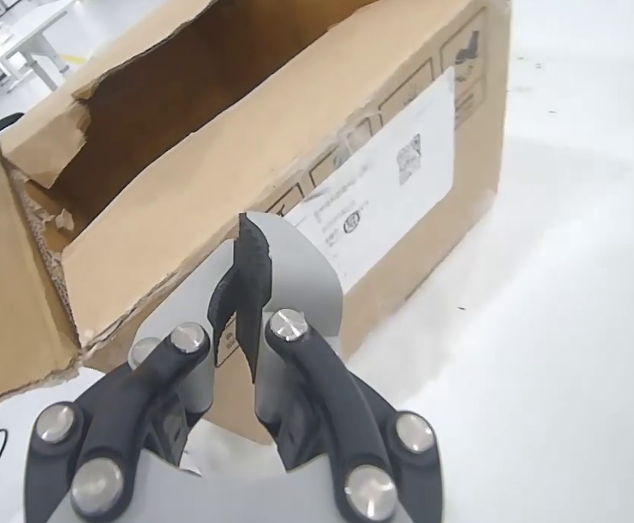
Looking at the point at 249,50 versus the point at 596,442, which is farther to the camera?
the point at 249,50

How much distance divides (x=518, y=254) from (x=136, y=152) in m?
0.313

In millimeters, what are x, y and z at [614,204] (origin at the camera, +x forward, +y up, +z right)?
(256, 36, 189)

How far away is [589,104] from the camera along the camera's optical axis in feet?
1.001

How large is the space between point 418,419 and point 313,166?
0.308 feet

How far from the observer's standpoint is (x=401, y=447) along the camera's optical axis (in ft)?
0.236

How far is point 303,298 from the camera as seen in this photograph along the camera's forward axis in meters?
0.094

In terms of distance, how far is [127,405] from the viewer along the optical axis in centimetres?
6.6

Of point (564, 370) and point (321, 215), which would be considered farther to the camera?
point (564, 370)

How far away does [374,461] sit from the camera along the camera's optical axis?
66 millimetres

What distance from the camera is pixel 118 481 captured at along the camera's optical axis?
0.052 meters

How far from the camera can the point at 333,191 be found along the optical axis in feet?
0.505

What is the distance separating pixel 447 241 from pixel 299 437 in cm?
19.9

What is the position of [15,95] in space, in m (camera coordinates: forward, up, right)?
(2.987, 1.665, -3.000)

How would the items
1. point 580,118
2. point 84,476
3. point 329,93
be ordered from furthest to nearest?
point 580,118 > point 329,93 > point 84,476

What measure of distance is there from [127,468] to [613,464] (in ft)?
0.734

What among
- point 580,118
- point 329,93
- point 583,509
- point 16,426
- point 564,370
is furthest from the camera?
point 16,426

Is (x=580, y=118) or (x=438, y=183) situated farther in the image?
(x=580, y=118)

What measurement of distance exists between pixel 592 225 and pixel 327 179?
199 mm

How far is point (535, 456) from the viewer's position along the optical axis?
0.198 meters

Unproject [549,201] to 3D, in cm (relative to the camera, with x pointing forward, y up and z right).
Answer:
(26.9, 4.0, 15.5)

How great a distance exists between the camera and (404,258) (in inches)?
8.84

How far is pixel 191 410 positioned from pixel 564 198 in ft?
0.915
